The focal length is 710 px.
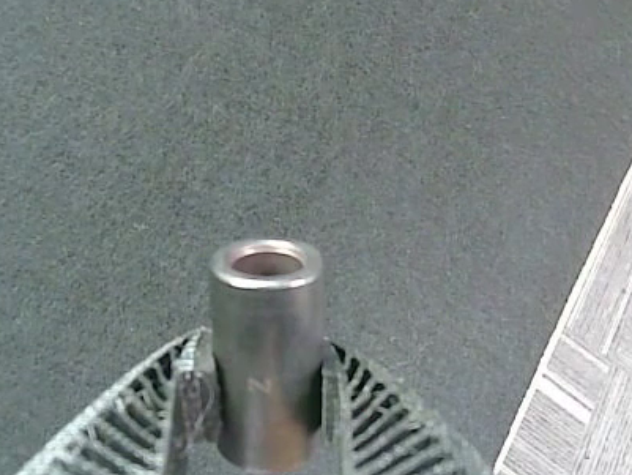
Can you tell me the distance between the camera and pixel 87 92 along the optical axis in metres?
0.230

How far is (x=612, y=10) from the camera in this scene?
313 mm

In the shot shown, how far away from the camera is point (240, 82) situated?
0.826ft

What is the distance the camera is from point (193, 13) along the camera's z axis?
0.840 ft

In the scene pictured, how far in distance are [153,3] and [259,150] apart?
66mm

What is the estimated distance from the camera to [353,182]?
25.3 centimetres

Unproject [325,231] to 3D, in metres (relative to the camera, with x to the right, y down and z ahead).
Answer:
(0.003, -0.002, 0.241)

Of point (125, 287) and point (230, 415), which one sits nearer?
point (230, 415)

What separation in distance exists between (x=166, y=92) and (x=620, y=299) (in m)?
0.932

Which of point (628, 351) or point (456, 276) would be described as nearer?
point (456, 276)

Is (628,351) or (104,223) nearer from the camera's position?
(104,223)

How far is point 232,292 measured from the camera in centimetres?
11.3

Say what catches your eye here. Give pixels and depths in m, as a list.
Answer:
- sleeve [265, 289]: 0.111 m

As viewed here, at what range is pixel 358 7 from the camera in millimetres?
285

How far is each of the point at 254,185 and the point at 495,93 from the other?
0.111 m

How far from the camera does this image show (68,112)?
0.225 meters

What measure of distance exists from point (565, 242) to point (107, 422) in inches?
8.27

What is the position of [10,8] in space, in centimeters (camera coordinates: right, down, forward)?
(-10.0, -7.5, 23.1)
